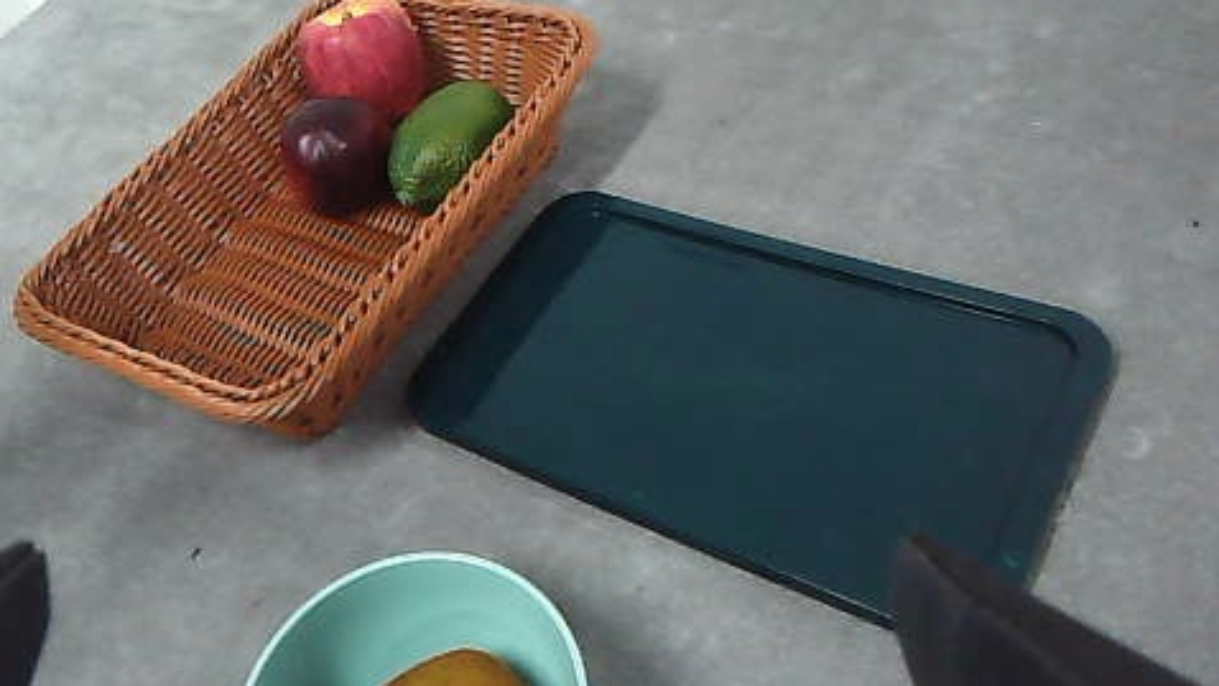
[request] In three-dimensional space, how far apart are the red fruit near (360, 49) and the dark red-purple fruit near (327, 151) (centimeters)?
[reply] 6.9 cm
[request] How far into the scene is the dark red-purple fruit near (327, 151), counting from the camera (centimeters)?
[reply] 59.0 cm
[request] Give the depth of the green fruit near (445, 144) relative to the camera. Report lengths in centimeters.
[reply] 57.7 cm
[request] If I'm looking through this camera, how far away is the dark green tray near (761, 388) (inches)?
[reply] 19.4 in
